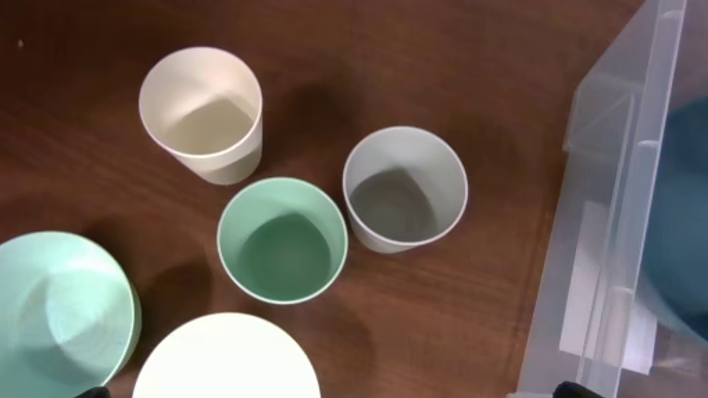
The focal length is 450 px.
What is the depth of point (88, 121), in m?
0.370
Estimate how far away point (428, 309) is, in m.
0.349
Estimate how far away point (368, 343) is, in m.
0.342
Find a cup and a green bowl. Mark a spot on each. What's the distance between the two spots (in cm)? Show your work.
Cup: at (200, 90), depth ~ 32.4 cm
Green bowl: at (42, 323), depth ~ 33.4 cm
Gap in the image plane ~ 20.9 cm
Depth gap = 33.4 - 32.4 = 1.0 cm
Straight-line distance = sqrt(gap in the image plane**2 + depth gap**2) = sqrt(20.9**2 + 1.0**2) = 20.9 cm
